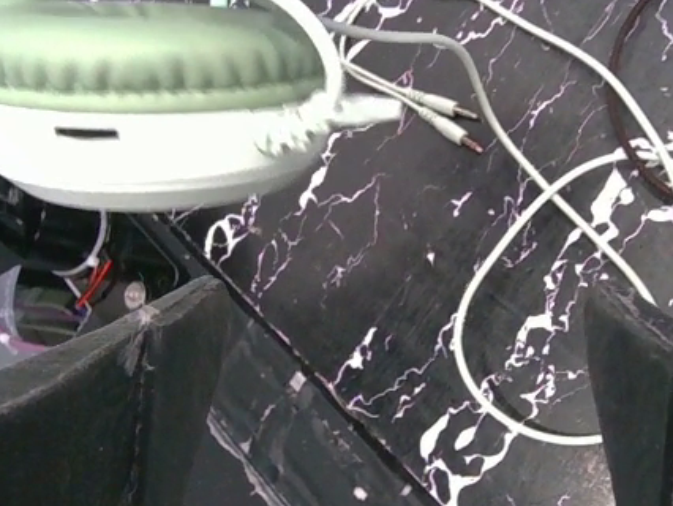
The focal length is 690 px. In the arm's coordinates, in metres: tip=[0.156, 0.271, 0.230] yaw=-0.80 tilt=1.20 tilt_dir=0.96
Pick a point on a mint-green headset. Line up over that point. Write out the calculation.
Mint-green headset: at (154, 106)
Spot straight below the gripper: (613, 359)
Offset right in the picture ≈ -0.052 m
Offset up in the picture ≈ 0.045 m
Picture right, in the arm's axes = (cos(yaw), sin(yaw)) = (cos(-0.80), sin(-0.80)) = (0.697, -0.717)
Picture up, in the arm's axes = (-sin(yaw), cos(yaw)) = (0.717, 0.697)
Move = offset right × picture right + offset up × picture up = -0.052 × (0.697, -0.717) + 0.045 × (0.717, 0.697) = (-0.004, 0.069) m
Goal = tip + move = (0.156, 0.271) + (-0.004, 0.069) = (0.152, 0.340) m
Length of the move = √((-0.004)² + 0.069²) = 0.069 m
Lined up before moving (within 0.02 m)? 0.069 ≥ 0.02, so no
